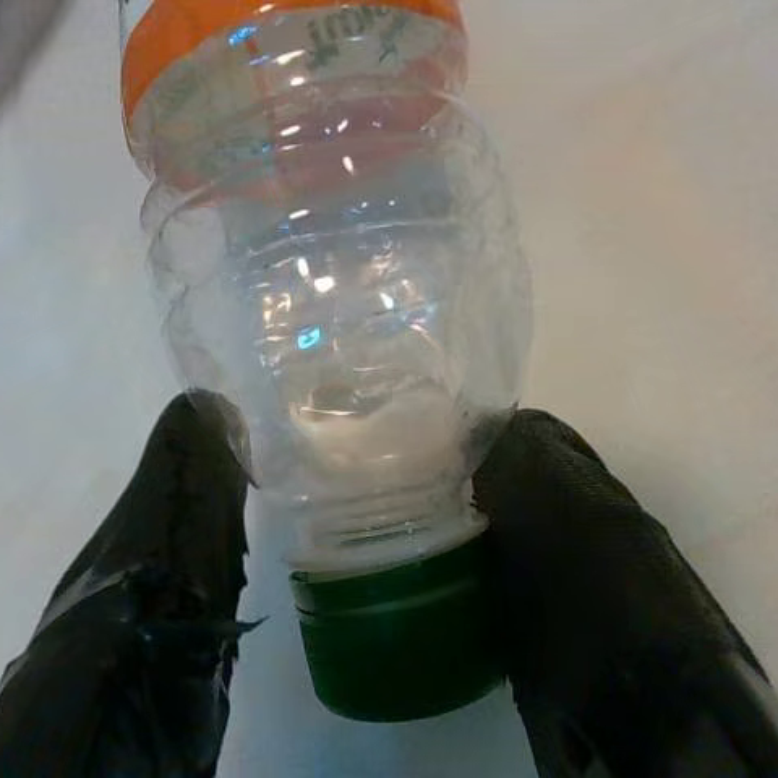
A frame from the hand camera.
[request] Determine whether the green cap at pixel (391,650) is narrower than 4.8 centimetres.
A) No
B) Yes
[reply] B)
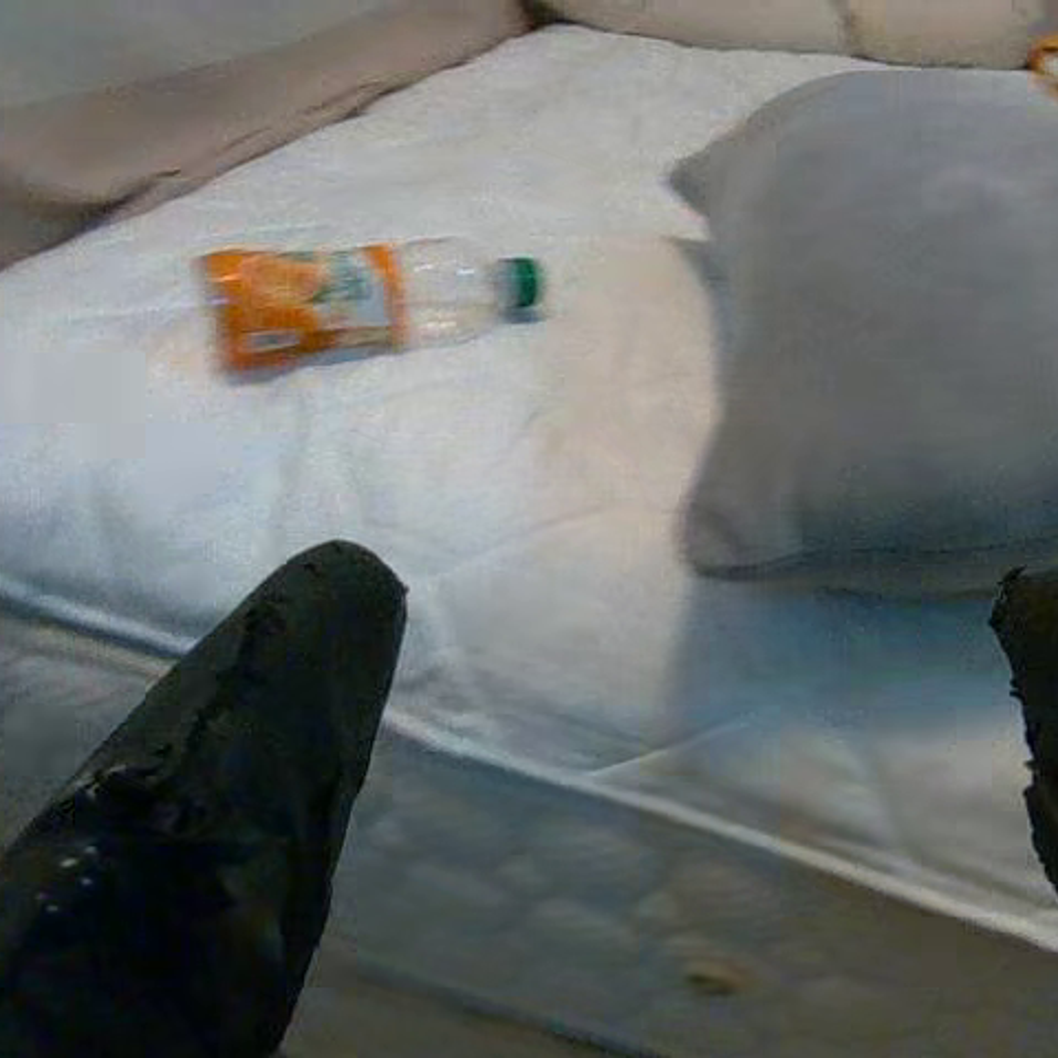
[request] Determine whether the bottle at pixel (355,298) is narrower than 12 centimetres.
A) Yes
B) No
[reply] A)
